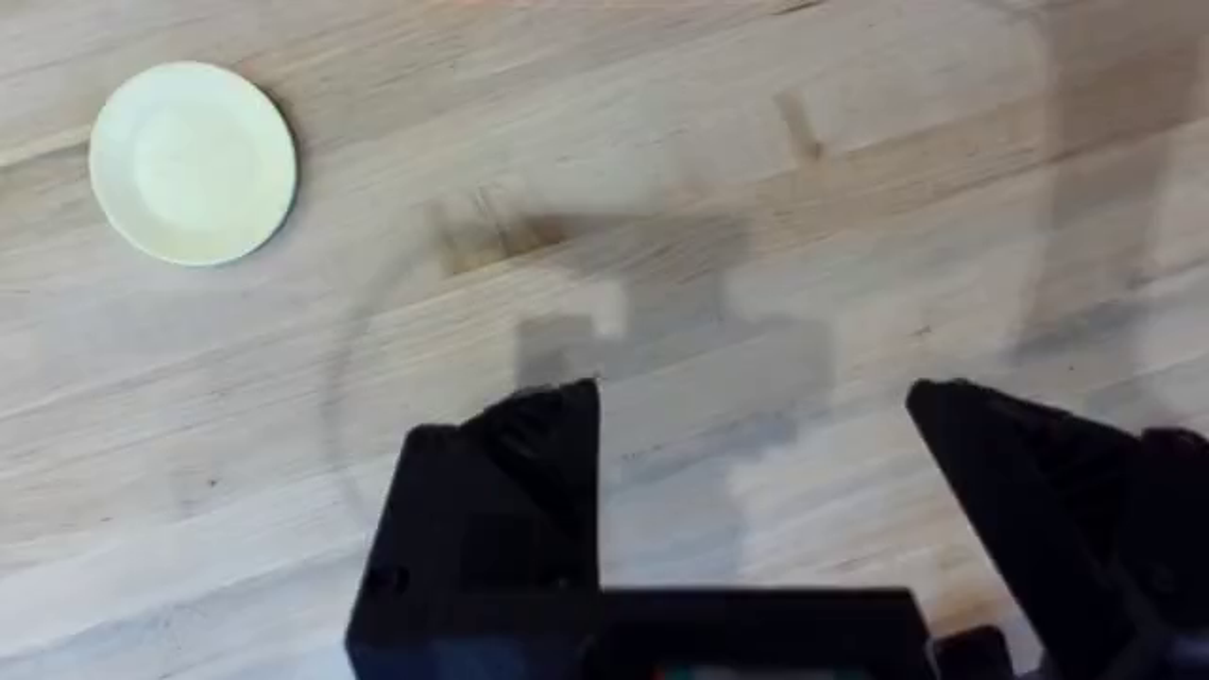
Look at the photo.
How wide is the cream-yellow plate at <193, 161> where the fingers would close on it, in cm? About 12.0 centimeters.
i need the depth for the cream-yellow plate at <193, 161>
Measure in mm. Looks like 400 millimeters.
